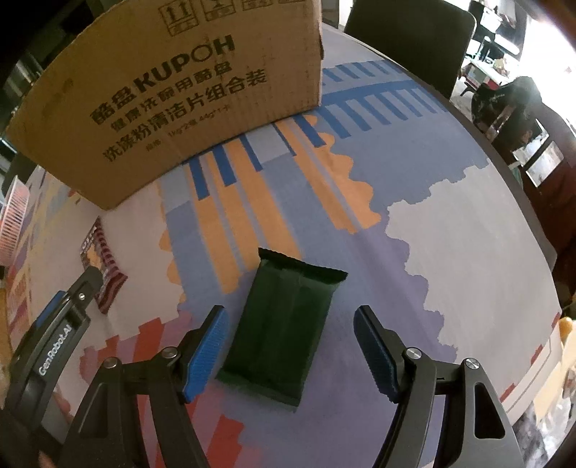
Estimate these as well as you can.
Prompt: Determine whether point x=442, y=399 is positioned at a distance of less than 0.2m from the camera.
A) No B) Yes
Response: B

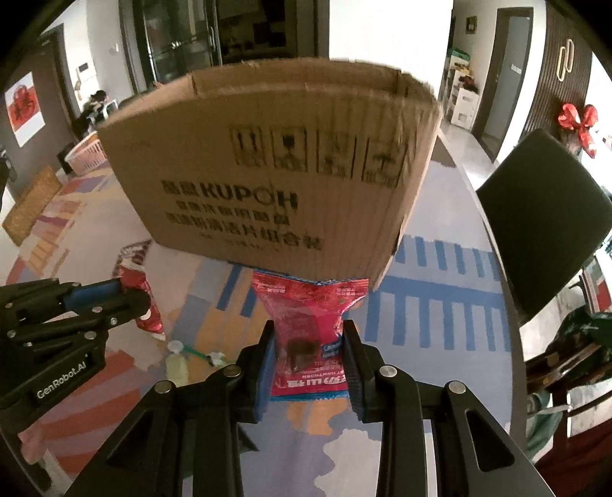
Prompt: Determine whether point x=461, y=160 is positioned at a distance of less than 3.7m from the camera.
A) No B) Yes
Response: B

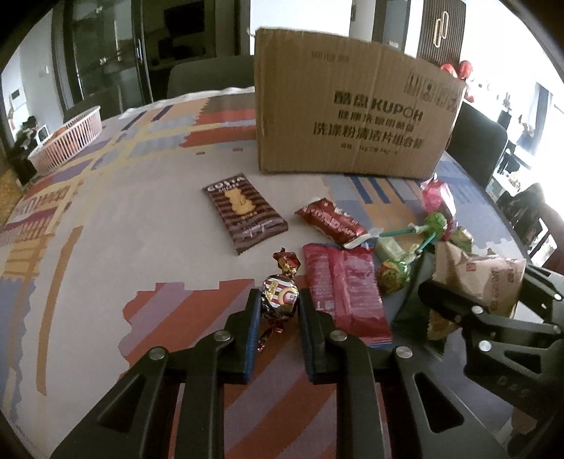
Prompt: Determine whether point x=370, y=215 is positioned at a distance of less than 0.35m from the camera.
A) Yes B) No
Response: A

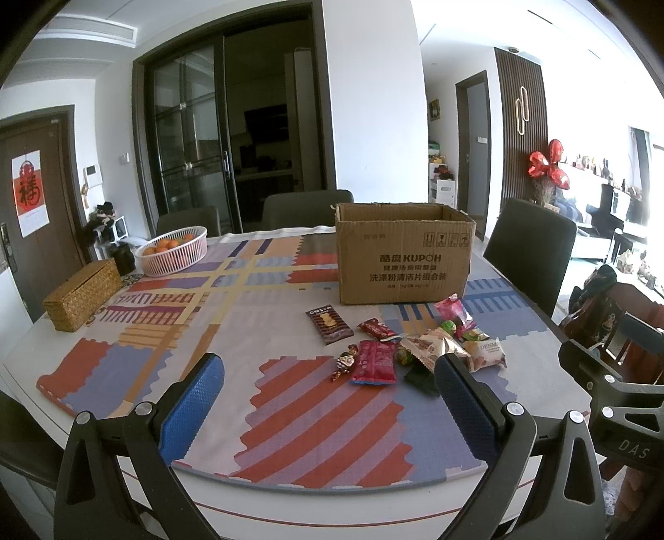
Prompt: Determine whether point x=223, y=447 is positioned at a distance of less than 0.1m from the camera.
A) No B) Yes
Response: A

